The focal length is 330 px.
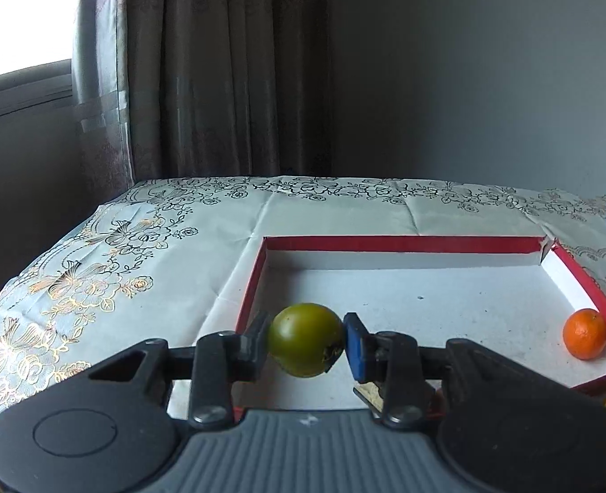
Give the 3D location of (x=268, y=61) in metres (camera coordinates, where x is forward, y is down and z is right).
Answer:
(0.823, -0.515, -0.099)

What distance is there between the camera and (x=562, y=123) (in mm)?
788

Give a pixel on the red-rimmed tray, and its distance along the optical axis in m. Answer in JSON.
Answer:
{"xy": [400, 244], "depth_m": 0.315}

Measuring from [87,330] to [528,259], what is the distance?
1.484 feet

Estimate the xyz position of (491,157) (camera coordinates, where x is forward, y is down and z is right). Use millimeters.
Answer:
(988, -304, 651)

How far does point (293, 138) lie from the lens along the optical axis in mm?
1135

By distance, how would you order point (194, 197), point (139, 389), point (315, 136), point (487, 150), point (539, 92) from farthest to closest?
1. point (315, 136)
2. point (487, 150)
3. point (539, 92)
4. point (194, 197)
5. point (139, 389)

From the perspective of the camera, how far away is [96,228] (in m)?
0.424

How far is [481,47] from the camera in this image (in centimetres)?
84.4

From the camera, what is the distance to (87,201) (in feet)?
2.182

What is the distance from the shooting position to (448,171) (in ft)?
3.602

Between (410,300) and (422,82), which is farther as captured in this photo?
(422,82)

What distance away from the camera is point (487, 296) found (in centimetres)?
27.7

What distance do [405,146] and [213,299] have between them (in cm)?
105.1

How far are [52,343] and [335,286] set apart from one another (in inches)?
10.51

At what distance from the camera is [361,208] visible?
1.517ft

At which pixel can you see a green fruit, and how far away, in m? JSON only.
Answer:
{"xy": [305, 340], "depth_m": 0.112}

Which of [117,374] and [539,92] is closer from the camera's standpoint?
[117,374]
